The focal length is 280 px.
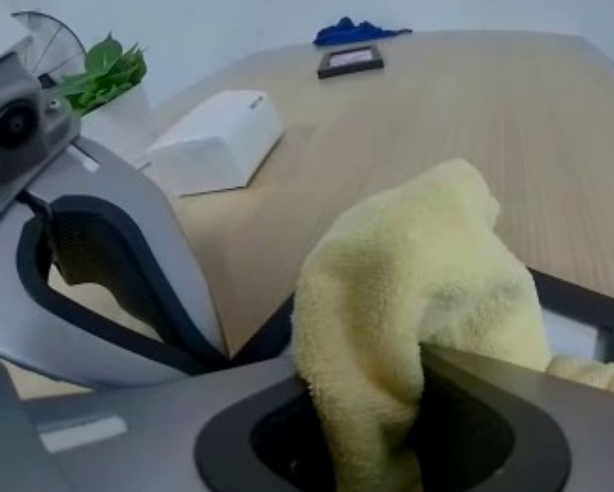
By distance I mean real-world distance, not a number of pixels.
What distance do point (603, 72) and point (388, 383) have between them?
0.505m

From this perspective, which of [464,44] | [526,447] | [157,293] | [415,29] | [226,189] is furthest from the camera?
[415,29]

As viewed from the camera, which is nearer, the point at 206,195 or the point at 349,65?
the point at 206,195

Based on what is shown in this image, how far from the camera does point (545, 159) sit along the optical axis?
15.7 centimetres

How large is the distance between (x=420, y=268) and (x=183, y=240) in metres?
0.101

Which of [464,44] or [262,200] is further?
[464,44]

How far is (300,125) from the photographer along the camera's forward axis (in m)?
0.318

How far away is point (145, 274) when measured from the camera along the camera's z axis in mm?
112

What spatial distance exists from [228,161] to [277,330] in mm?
155

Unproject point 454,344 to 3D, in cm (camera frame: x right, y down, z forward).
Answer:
(4.8, 3.5, 8.5)

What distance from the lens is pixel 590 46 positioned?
29.3 centimetres

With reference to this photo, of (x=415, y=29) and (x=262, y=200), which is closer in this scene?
(x=262, y=200)

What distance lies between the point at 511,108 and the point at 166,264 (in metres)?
0.315

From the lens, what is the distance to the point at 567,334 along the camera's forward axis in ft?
0.274

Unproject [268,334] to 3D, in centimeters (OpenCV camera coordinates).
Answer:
(-1.9, 4.1, 13.6)

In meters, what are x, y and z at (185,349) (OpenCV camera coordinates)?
(-0.048, 0.040, 0.110)

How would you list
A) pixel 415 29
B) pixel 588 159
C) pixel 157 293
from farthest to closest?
1. pixel 415 29
2. pixel 588 159
3. pixel 157 293

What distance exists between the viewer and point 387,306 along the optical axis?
0.075 meters

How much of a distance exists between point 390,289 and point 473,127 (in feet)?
0.732

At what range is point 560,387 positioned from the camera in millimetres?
52

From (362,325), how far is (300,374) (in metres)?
0.023

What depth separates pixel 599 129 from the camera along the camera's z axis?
15.4cm

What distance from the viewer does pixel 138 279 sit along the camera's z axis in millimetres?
116
